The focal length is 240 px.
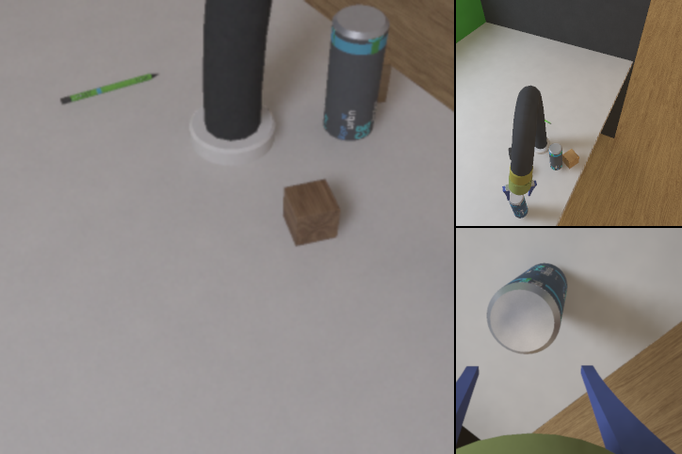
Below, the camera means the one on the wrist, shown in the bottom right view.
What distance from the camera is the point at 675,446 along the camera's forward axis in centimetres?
146.7

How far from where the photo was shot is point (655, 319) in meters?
0.299

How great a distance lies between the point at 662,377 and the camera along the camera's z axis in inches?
50.91

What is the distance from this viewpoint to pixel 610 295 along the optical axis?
0.289 metres

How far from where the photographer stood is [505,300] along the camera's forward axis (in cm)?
15.7

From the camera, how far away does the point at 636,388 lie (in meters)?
1.324

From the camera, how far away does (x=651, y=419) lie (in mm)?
1401

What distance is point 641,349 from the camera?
1.033 feet

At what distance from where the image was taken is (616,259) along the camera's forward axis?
27.3 cm
